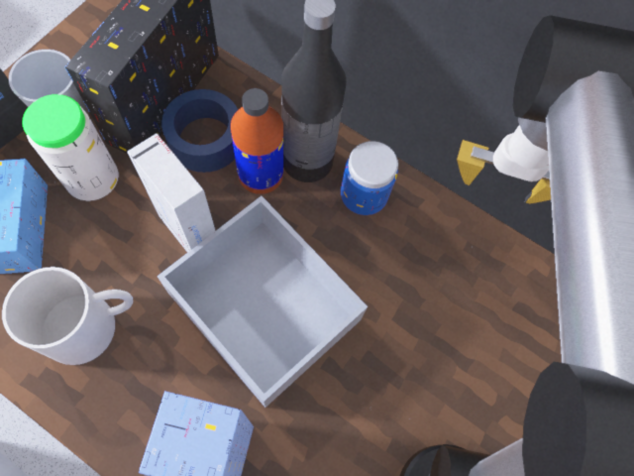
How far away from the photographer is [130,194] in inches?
31.38

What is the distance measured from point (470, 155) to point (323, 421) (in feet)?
1.19

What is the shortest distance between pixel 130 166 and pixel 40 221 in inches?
5.59

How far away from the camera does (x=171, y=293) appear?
0.68 m

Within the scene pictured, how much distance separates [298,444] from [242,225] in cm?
28.3

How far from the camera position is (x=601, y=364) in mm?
326

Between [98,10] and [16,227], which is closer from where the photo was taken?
[16,227]

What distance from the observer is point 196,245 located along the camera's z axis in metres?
0.71

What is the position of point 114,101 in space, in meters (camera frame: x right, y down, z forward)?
(-0.244, -0.164, 0.684)

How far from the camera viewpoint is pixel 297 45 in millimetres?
1102

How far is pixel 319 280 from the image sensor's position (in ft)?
2.47

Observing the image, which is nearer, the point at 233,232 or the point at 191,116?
the point at 233,232

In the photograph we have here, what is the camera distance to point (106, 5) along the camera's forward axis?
92.0 cm

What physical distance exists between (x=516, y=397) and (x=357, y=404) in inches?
8.06

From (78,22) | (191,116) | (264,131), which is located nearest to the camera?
(264,131)

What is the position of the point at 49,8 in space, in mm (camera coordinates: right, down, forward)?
(-952, -815, 2013)

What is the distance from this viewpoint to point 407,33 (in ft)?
2.96
